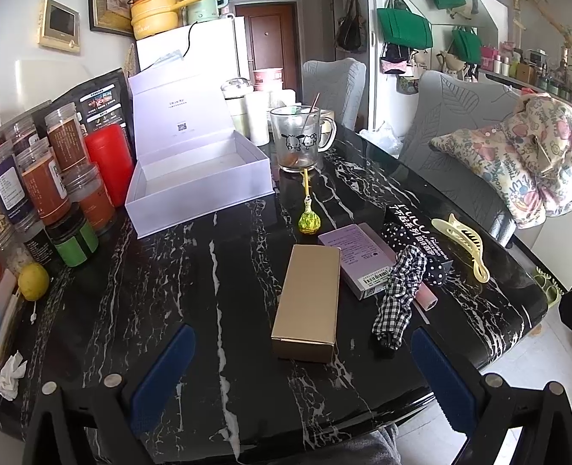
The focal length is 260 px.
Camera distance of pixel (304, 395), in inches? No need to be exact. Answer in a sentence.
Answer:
Pixel (304, 395) appears at a camera distance of 7in.
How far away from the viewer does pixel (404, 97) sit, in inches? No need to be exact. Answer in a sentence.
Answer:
The distance between the lens and pixel (404, 97) is 76in.
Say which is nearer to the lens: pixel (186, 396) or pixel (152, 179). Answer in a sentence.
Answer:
Out of pixel (186, 396) and pixel (152, 179), closest to the camera is pixel (186, 396).
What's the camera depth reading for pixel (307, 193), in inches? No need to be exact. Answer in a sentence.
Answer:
In camera coordinates, pixel (307, 193) has a depth of 12in.
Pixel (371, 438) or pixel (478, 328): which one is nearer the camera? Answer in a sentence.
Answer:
Of pixel (371, 438) and pixel (478, 328), the shallower in depth is pixel (478, 328).
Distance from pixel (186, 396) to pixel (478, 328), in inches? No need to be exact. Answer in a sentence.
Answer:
As the crow flies, pixel (478, 328) to pixel (186, 396) is 11in.
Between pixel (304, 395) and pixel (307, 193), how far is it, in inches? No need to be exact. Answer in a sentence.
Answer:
Pixel (307, 193) and pixel (304, 395) are 8in apart.
